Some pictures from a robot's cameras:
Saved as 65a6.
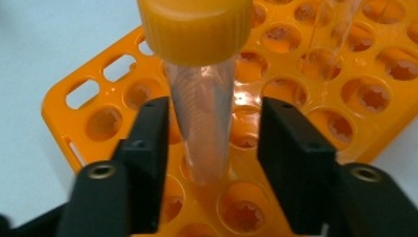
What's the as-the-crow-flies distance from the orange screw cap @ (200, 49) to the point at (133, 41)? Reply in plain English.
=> distance from the orange screw cap @ (200, 49) to the point at (133, 41) is roughly 115mm
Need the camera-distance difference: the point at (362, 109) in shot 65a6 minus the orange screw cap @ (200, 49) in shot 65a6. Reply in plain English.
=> Taking the orange screw cap @ (200, 49) in shot 65a6 as the reference, the point at (362, 109) in shot 65a6 is farther away by 79mm.
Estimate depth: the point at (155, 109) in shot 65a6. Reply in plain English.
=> Seen from the camera, the point at (155, 109) in shot 65a6 lies at a depth of 88mm.
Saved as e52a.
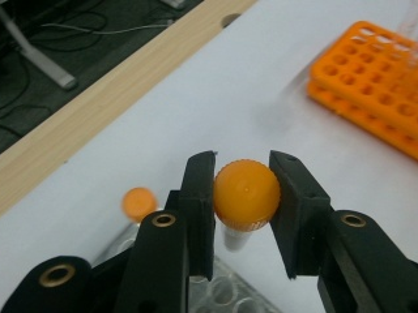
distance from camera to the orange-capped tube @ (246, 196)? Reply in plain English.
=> The camera is separated from the orange-capped tube @ (246, 196) by 85mm.
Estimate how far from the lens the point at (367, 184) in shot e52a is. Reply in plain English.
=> The depth of the point at (367, 184) in shot e52a is 304mm.
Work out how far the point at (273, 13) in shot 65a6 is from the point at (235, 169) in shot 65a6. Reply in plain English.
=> The actual distance between the point at (273, 13) in shot 65a6 and the point at (235, 169) in shot 65a6 is close to 84mm.
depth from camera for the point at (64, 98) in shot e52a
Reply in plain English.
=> From the lens, the point at (64, 98) in shot e52a is about 1277mm away.
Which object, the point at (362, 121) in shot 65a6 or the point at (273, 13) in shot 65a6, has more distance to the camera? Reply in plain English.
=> Ranking the point at (362, 121) in shot 65a6 and the point at (273, 13) in shot 65a6 by depth, the farther comes out as the point at (273, 13) in shot 65a6.
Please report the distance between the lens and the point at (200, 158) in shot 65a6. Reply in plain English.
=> The range from the camera to the point at (200, 158) in shot 65a6 is 88mm.
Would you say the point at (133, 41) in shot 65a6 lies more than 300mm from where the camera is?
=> No
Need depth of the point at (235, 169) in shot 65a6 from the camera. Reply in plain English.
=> The distance between the lens and the point at (235, 169) in shot 65a6 is 121mm.
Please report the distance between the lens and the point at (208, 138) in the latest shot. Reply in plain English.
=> In camera coordinates, the point at (208, 138) in the latest shot has a depth of 346mm.
